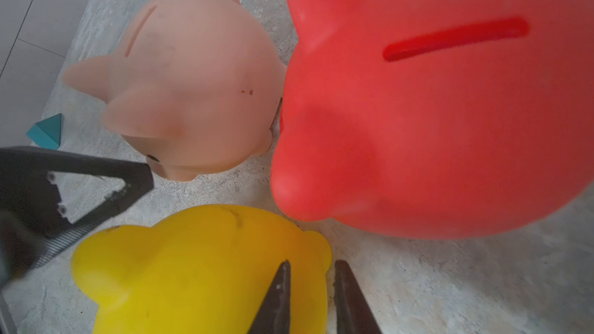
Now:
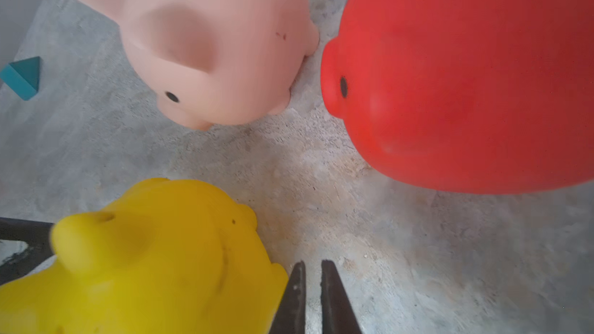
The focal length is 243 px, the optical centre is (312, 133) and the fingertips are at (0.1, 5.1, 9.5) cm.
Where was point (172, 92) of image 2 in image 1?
[151, 155]
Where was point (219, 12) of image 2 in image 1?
[184, 83]
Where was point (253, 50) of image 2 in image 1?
[218, 109]
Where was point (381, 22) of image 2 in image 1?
[304, 91]
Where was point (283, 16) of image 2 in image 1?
[247, 75]
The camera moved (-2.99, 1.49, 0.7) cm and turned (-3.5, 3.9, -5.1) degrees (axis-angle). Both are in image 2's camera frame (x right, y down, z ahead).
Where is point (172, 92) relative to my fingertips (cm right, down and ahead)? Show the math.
In image 1: (151, 155)
Lens distortion: small
With the camera's turn undone = (151, 155) rotated by (3.5, -3.9, 5.1) degrees = (126, 125)
Parallax in x = 126 − 172 = -46 px
Pixels from centre = 126 − 312 = -186 px
Depth = (focal length × move right − pixels from centre × move ahead) / parallax = (243 × (-2.99) − (-186) × 0.7) / (-46) = (-726.57 − (-130.2)) / (-46) = -596.37 / (-46) = 13.0 cm
Right of the camera = (x − centre x) × depth / focal length = (172 − 312) × 13.0 / 243 = -7.5 cm
Down from the camera = (y − centre y) × depth / focal length = (92 − 133) × 13.0 / 243 = -2.2 cm
From the fingertips = (right, down, depth) − fingertips = (-7.5, -2.2, 13.0) − (0.1, 5.1, 9.5) = (-7.6, -7.3, 3.5) cm
Between the fingers? no
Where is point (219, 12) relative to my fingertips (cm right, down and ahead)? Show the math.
In image 1: (184, 83)
Lens distortion: small
With the camera's turn undone = (184, 83) rotated by (3.5, -3.9, 5.1) degrees = (166, 52)
Parallax in x = 166 − 219 = -53 px
Pixels from centre = 166 − 312 = -146 px
Depth = (focal length × move right − pixels from centre × move ahead) / parallax = (243 × (-2.99) − (-146) × 0.7) / (-53) = (-726.57 − (-102.2)) / (-53) = -624.37 / (-53) = 11.8 cm
Right of the camera ≈ -4.5 cm
Down from the camera ≈ -5.5 cm
From the fingertips = (right, down, depth) − fingertips = (-4.5, -5.5, 11.8) − (0.1, 5.1, 9.5) = (-4.6, -10.6, 2.3) cm
Between the fingers? no
